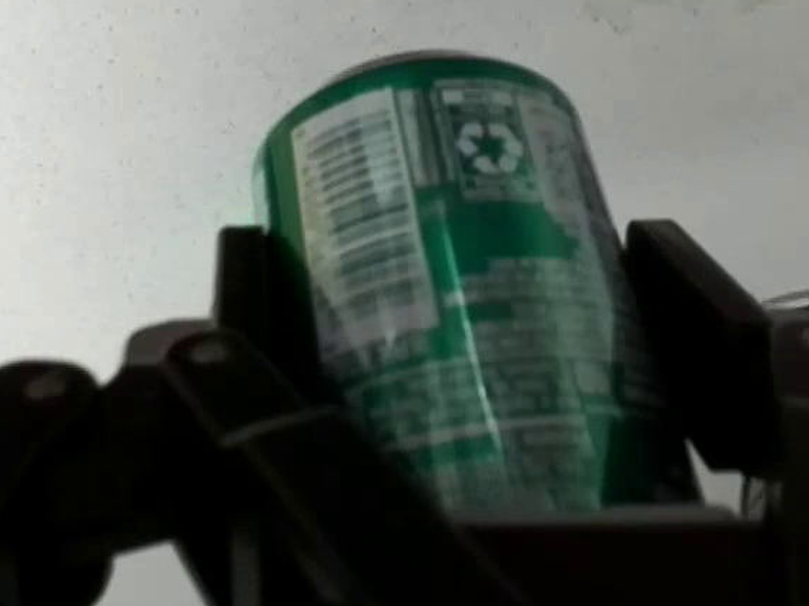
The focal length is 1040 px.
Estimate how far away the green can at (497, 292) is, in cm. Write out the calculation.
Actual size ≈ 4.5 cm
Edges: (319, 352), (620, 252)
Apparent size = √((620 − 319)² + (352 − 252)²) = 317 px
Depth = focal length × actual size / apparent size = 1040 × 4.5 / 317 = 14.8 cm
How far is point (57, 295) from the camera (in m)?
0.79
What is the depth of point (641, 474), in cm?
12.6
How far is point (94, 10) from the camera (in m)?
0.67
